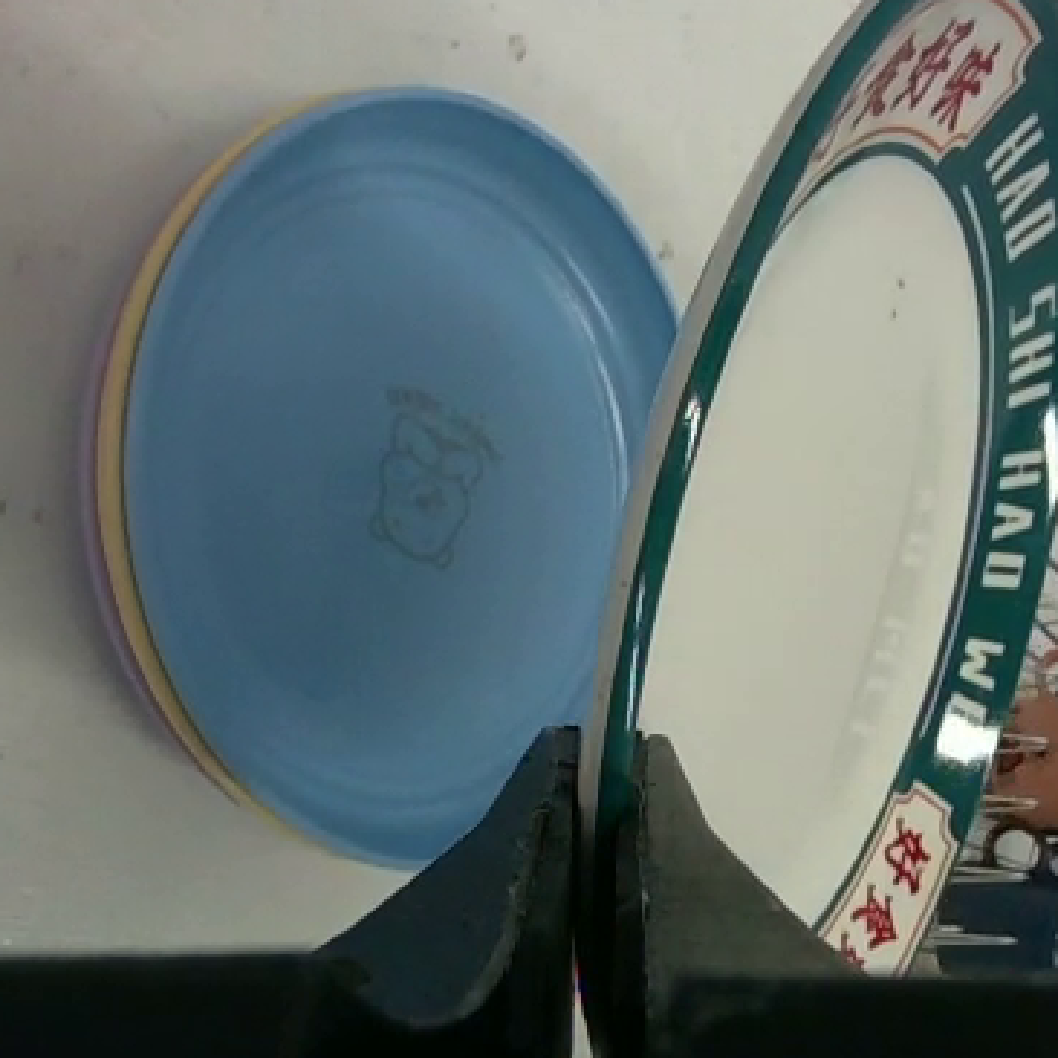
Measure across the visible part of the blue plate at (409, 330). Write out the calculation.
True size ≈ 18.3 cm
Edge pixels: (295, 822), (462, 95)
Size in pixels = √((462 - 295)² + (822 - 95)²) = 746 px
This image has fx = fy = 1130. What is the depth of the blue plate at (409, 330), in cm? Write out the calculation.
Depth = focal length × true size / size in pixels = 1130 × 18.3 / 746 = 27.7 cm
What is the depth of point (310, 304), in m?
0.275
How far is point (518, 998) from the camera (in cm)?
8.5
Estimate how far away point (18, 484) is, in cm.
24.7
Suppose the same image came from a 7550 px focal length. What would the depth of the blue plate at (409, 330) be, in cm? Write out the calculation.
Depth = focal length × true size / size in pixels = 7550 × 18.3 / 746 = 185.2 cm
